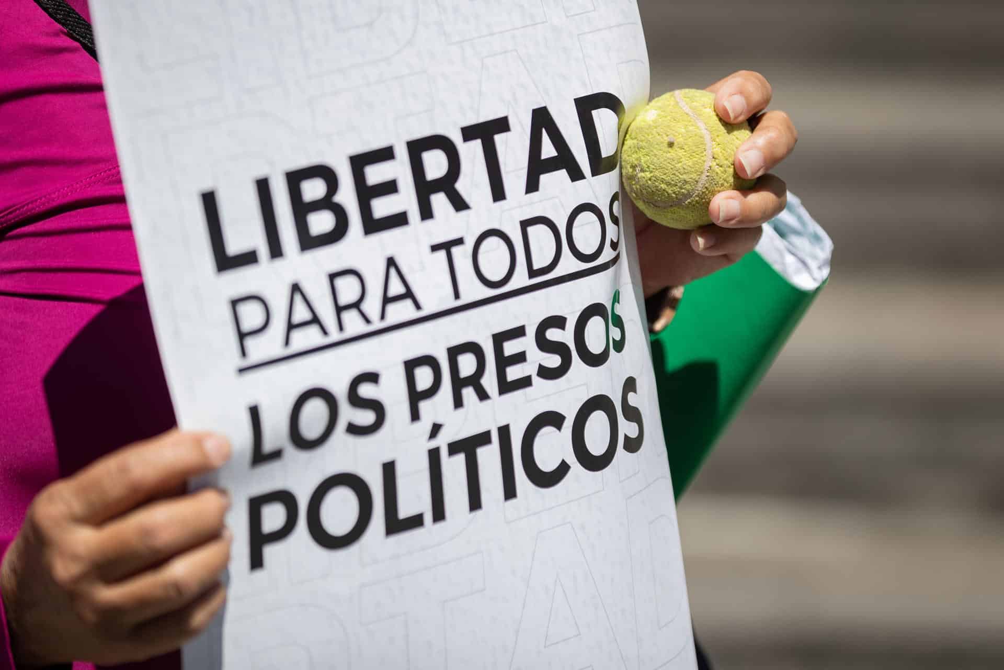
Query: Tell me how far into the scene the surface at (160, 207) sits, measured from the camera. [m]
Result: 0.543 metres.
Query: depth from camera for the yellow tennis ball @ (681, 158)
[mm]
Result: 632 millimetres.
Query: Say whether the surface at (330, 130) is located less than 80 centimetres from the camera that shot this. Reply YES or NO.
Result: YES.
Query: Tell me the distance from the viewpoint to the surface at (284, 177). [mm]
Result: 564 millimetres.
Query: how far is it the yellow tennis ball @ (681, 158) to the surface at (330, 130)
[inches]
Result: 6.6 inches.
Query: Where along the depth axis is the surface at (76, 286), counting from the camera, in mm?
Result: 605 millimetres.
